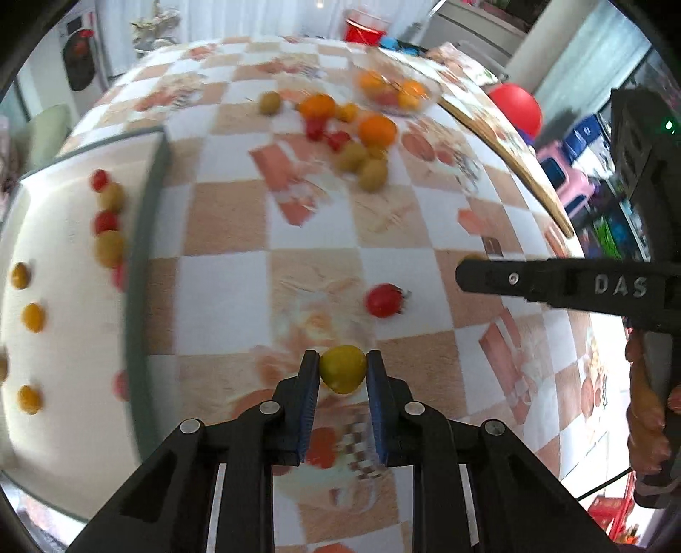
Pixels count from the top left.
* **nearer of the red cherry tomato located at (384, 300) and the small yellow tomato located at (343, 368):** small yellow tomato
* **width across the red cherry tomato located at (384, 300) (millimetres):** 24
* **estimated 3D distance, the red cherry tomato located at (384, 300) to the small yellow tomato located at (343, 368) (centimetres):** 6.0
